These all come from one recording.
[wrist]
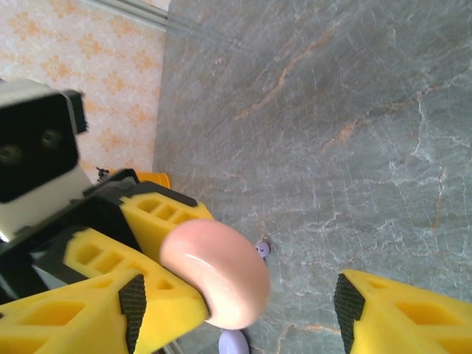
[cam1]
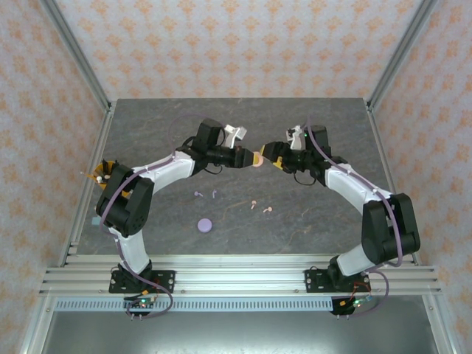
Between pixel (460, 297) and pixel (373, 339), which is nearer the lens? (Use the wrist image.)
pixel (373, 339)

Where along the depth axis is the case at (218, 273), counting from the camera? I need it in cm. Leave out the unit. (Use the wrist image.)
10.2

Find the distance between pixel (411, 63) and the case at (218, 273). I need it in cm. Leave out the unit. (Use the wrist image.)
20.6

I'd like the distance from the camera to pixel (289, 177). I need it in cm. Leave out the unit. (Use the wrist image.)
30.4

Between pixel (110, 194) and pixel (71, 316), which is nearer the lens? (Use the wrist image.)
pixel (71, 316)

